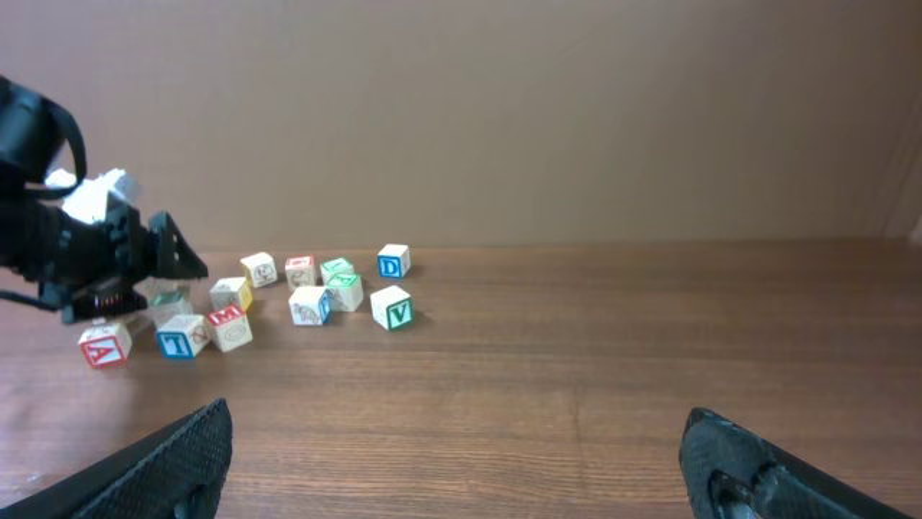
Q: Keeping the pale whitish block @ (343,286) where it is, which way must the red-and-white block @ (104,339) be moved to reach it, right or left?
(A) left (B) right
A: B
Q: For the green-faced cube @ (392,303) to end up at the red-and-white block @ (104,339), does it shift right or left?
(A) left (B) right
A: A
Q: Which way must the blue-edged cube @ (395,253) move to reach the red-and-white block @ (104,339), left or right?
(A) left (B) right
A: A
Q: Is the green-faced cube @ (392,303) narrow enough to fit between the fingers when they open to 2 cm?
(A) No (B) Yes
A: A
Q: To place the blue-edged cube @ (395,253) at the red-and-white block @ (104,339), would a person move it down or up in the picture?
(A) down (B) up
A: A
